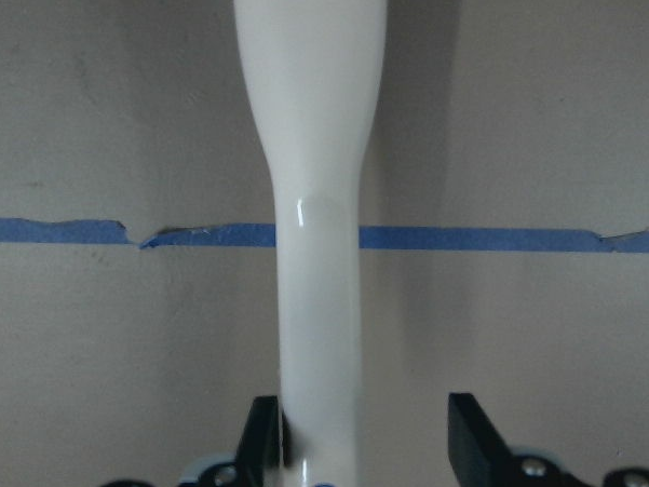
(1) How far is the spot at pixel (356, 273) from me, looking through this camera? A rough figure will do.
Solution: 14 centimetres.
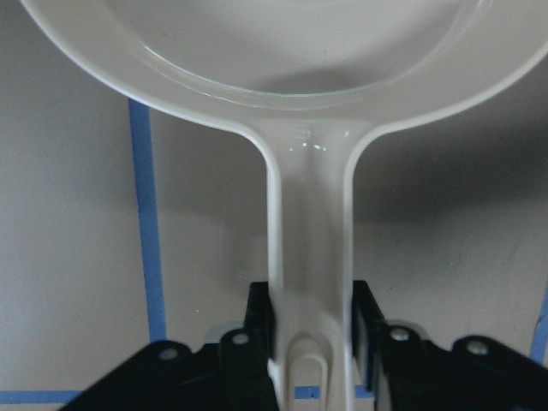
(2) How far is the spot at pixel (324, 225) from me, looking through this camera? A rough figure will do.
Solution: 15 centimetres.
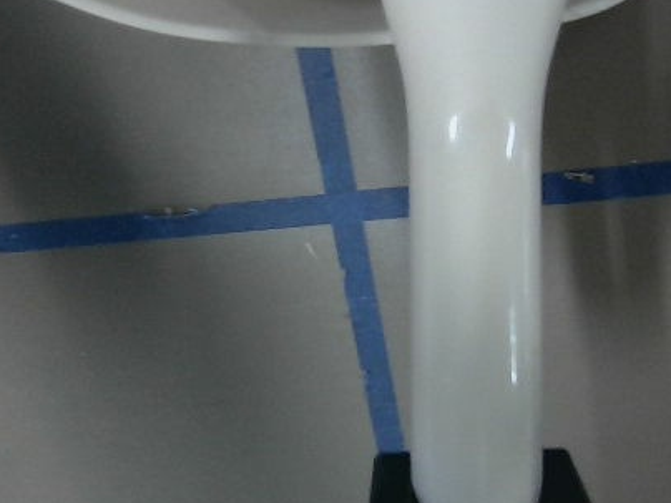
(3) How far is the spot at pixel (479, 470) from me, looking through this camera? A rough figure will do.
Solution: 13 centimetres.
